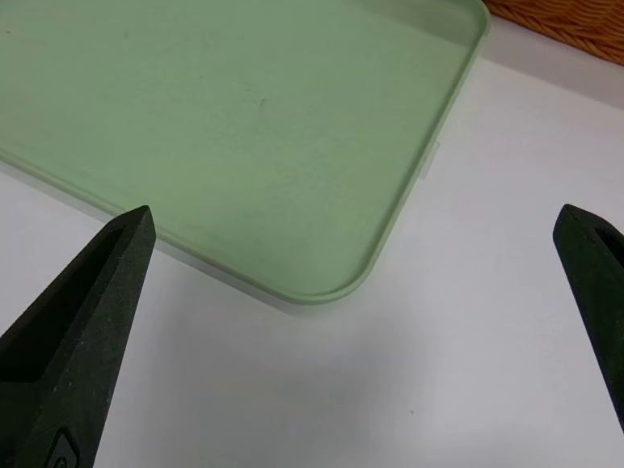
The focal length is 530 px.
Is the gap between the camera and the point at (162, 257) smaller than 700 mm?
yes
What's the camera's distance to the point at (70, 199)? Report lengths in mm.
296 mm
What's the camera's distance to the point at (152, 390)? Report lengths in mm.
248 mm
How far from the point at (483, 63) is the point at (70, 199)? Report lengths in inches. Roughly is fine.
11 in
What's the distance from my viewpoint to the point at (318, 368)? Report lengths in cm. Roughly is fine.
26 cm
